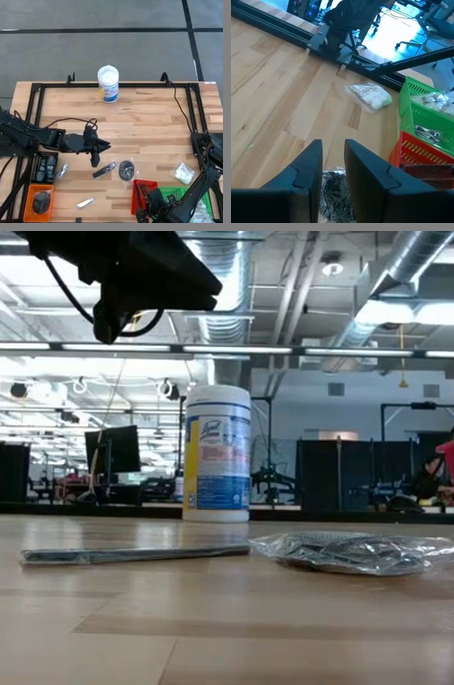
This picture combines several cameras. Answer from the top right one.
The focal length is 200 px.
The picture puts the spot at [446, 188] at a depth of 36.0 cm.
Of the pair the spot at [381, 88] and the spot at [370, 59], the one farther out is the spot at [370, 59].
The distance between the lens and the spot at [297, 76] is 46.2 cm.
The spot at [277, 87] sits 41.0 cm from the camera.
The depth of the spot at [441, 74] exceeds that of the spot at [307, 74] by 256.3 cm.
